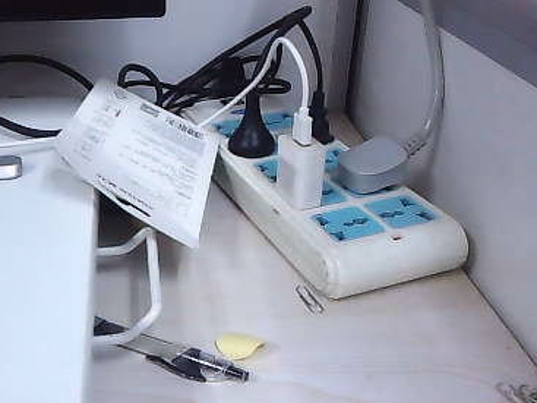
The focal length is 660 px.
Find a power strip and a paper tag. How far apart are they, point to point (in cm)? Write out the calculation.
Power strip: pixel (337, 207), depth ≈ 43.8 cm
Paper tag: pixel (142, 163), depth ≈ 43.4 cm
Difference in the image plane ≈ 13.1 cm
Depth difference = 43.8 - 43.4 = 0.4 cm
Straight-line distance = √(difference in the image plane² + depth difference²) = √(13.1² + 0.4²) = 13.1 cm
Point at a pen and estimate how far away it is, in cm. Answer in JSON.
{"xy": [183, 358], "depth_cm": 35.9}
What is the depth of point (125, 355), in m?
0.365
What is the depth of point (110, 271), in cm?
43.3
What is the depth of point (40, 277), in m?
0.324
